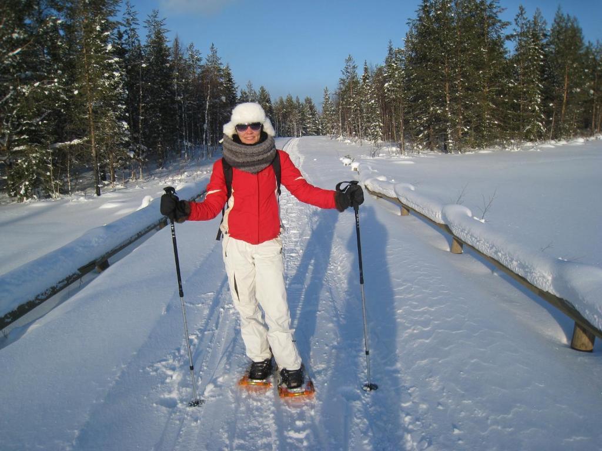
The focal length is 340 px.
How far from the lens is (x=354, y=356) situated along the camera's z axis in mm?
3221

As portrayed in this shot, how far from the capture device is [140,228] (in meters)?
6.92

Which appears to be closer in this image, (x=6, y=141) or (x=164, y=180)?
(x=6, y=141)

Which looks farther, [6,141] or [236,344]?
[6,141]

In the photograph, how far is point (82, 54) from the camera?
58.9 ft

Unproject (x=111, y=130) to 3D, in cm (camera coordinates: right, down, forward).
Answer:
(-1068, -535, 1892)

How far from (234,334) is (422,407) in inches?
77.5

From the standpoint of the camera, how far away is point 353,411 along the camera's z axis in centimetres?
254

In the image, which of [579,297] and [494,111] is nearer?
[579,297]

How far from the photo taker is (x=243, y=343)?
11.5ft

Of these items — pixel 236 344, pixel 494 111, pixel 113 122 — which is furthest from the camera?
pixel 494 111

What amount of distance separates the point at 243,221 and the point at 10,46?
65.7 feet

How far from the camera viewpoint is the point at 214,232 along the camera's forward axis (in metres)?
7.75

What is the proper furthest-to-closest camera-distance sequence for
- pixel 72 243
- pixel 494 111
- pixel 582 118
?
pixel 582 118, pixel 494 111, pixel 72 243

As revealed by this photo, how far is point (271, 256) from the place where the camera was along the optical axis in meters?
2.79

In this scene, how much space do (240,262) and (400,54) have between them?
35547 mm

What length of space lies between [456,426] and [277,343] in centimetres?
144

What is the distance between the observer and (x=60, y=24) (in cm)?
1766

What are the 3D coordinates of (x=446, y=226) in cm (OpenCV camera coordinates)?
(252, 2, 582)

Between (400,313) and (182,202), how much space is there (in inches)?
105

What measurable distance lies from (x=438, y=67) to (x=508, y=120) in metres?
8.85

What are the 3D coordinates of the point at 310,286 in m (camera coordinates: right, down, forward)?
(0.13, 0.86, 4.77)

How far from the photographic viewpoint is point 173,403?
2676mm
